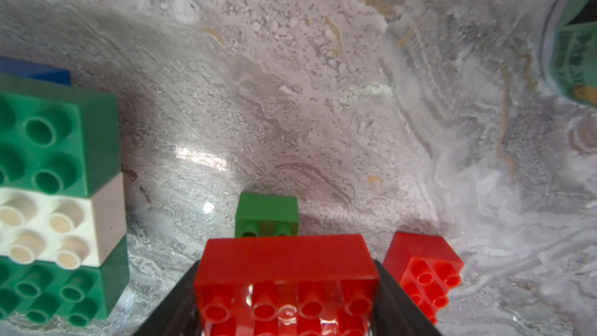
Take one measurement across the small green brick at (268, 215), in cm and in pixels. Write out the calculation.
Real size ≈ 3.2 cm
Endpoints: (235, 214), (299, 217)
Size in the image = sqrt((299 - 235)^2 + (217 - 214)^2) = 64 px
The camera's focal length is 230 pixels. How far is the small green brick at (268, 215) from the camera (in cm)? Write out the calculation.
Distance from the camera = focal length * real size / size in the image = 230 * 3.2 / 64 = 11.5 cm
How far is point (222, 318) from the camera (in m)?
0.08
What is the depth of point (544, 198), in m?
0.14
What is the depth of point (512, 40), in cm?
10.5
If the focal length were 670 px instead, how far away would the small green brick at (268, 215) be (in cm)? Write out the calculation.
Distance from the camera = focal length * real size / size in the image = 670 * 3.2 / 64 = 33.5 cm
